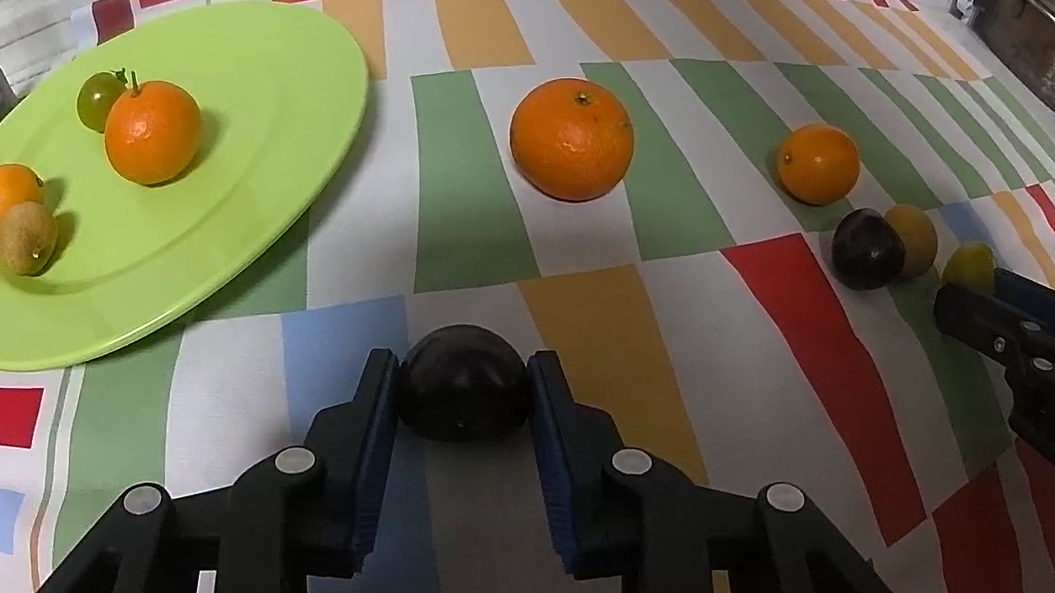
I want to know how far the dark plum is from the camera. Measure in cm. Roughly is fine.
Answer: ~10 cm
I want to know how far the green plate is from the camera. Measure in cm. Roughly is fine.
Answer: ~19 cm
I want to know how far the large orange is from the camera. Measure in cm. Roughly is fine.
Answer: ~15 cm
Let's figure out how wide the large orange is. Measure in cm. Roughly is fine.
Answer: ~4 cm
